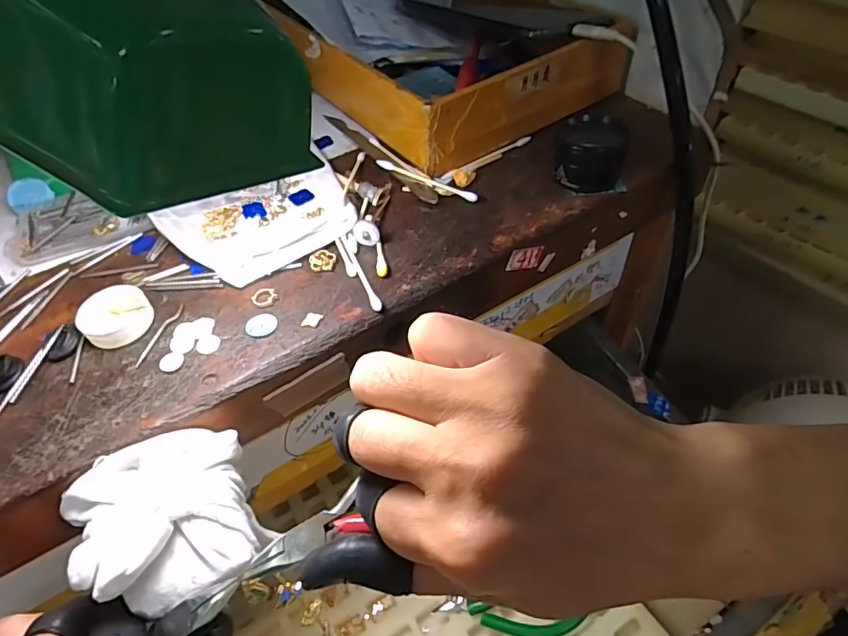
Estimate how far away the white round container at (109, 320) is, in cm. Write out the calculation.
Edge pixels: (83, 336), (147, 297)
Real size ~ 3.7 cm
Size in pixels = sqrt((147 - 83)**2 + (336 - 297)**2) = 75 px
Focal length ~ 520 px
Depth = focal length * real size / size in pixels = 520 * 3.7 / 75 = 25.7 cm
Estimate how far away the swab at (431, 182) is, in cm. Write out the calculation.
Edge pixels: (376, 162), (477, 201)
Real size ~ 6.7 cm
Size in pixels = sqrt((477 - 376)**2 + (201 - 162)**2) = 108 px
Depth = focal length * real size / size in pixels = 520 * 6.7 / 108 = 32.3 cm
